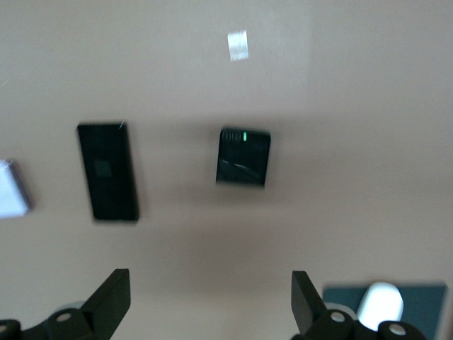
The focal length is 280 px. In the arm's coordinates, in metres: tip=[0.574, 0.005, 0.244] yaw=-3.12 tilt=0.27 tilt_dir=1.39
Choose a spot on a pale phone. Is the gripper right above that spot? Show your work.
Pale phone: pixel (12, 189)
Where the gripper would land: (229, 159)
Offset right in the image: about -0.330 m
Offset up in the image: about -0.042 m
Image right, in the arm's axes = (cos(yaw), sin(yaw)) = (cos(-3.12), sin(-3.12)) = (-1.000, -0.022)
Image up, in the arm's axes = (-sin(yaw), cos(yaw)) = (0.022, -1.000)
Move = offset right * image right + offset up * image up = -0.330 * (-1.000, -0.022) + (-0.042) * (0.022, -1.000) = (0.329, 0.049) m
Goal = tip + move = (0.574, 0.005) + (0.329, 0.049) = (0.903, 0.054) m
Distance to move = sqrt(0.329^2 + 0.049^2) = 0.333 m
Lined up (within 0.02 m)? 0.333 >= 0.02, so no
